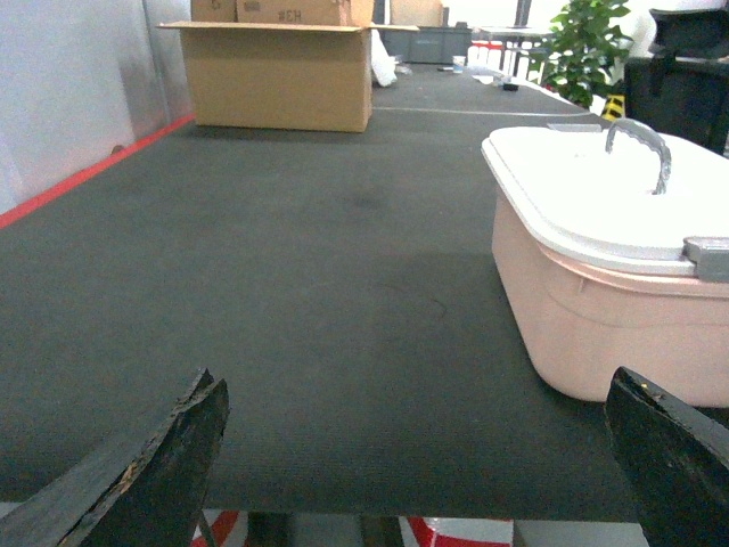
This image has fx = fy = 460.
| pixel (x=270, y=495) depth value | 339 mm |
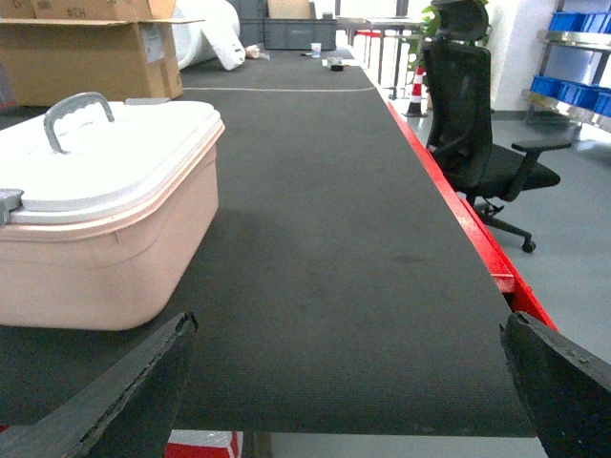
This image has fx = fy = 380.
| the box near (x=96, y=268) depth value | 319 mm |
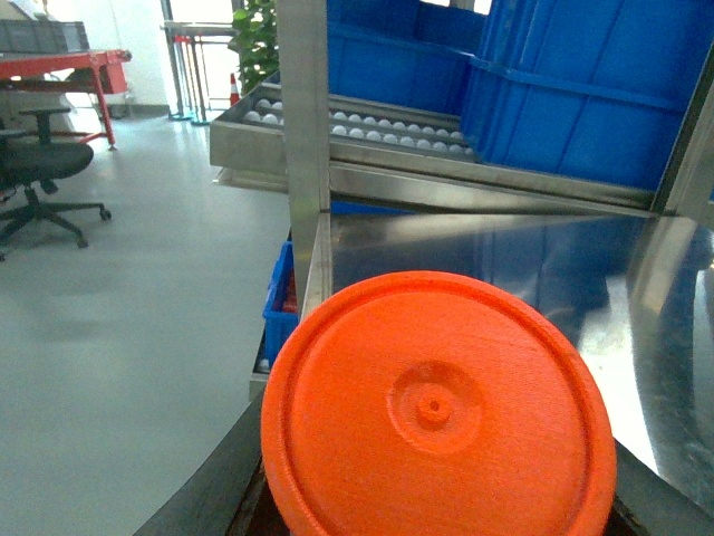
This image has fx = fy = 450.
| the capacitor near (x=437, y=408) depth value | 65 mm |
